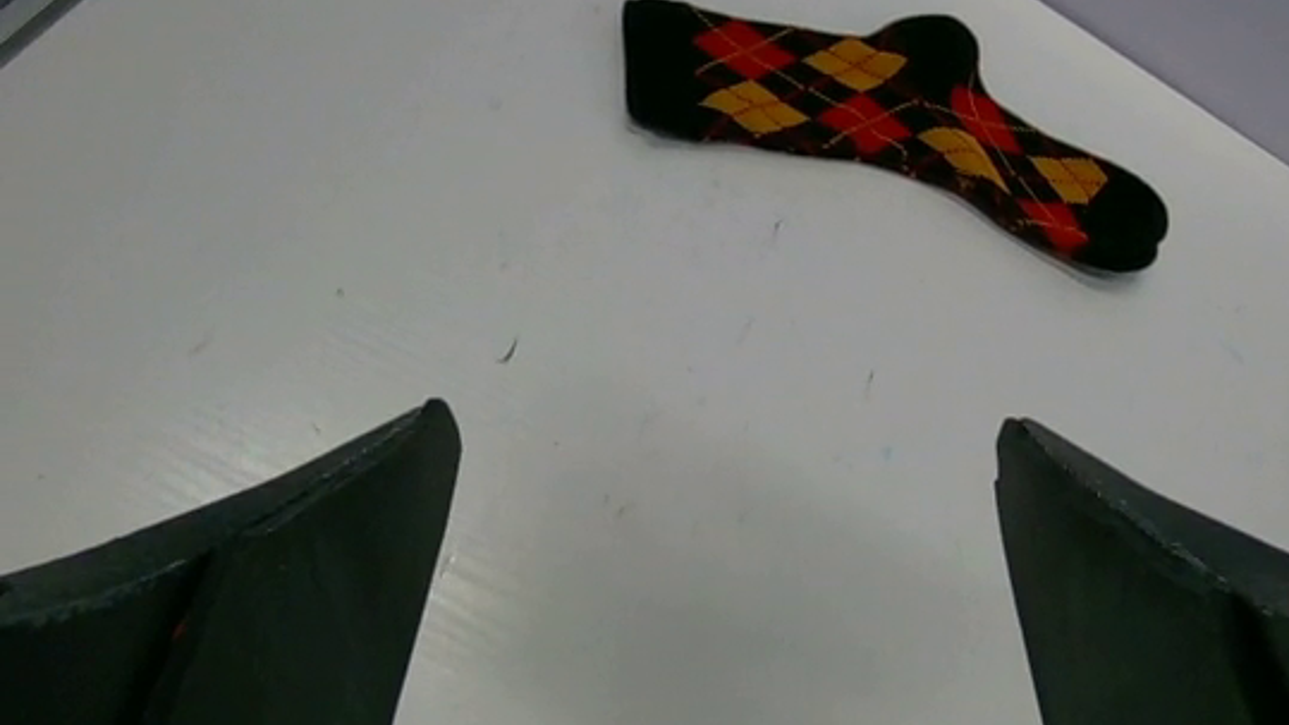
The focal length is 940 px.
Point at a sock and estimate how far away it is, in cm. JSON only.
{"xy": [895, 101], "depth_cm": 50.4}
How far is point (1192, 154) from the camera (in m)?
0.602
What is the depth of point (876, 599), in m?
0.402
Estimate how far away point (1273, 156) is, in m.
0.633
